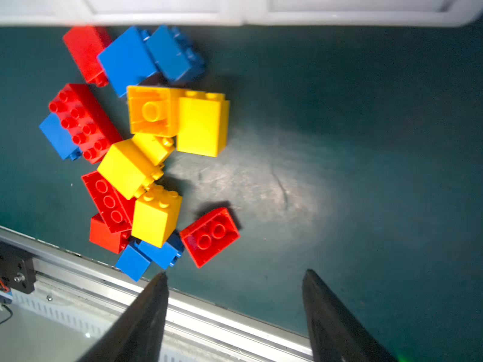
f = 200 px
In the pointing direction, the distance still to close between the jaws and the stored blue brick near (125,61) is 11 centimetres.
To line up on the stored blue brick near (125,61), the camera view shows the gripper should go up.
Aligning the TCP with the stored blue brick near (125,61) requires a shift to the left.
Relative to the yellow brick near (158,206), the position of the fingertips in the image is lower.
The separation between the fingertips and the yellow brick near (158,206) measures 11 centimetres.
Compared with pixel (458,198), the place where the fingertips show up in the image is lower.
